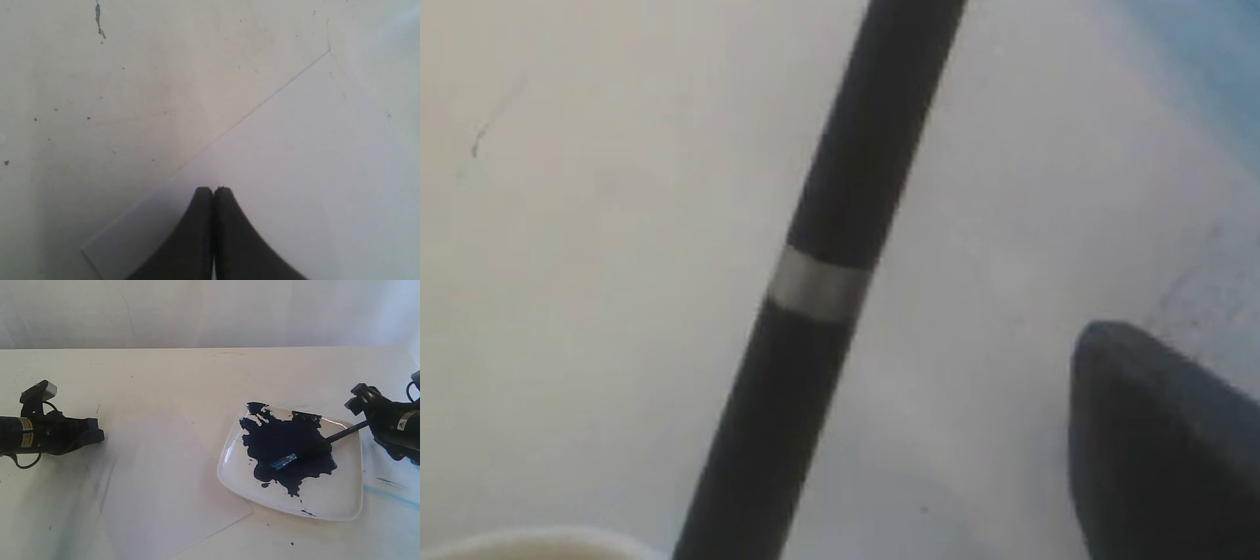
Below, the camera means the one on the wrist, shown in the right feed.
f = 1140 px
Compute the x-y correction (end-effector frame, no approach) needed to point the gripper at the brush at pixel 883,103.
=> 1.9 cm to the right / 3.7 cm up
